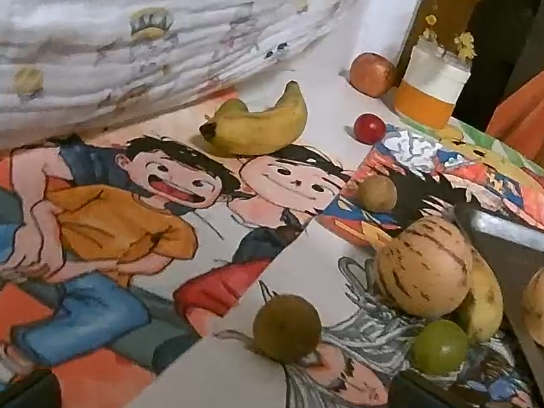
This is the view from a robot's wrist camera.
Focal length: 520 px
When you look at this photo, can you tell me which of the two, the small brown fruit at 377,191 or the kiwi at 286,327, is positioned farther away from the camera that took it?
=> The more distant is the small brown fruit.
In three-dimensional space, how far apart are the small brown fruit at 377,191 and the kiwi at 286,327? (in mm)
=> It comes to 185 millimeters.
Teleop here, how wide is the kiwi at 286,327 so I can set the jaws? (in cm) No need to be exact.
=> About 3 centimeters across.
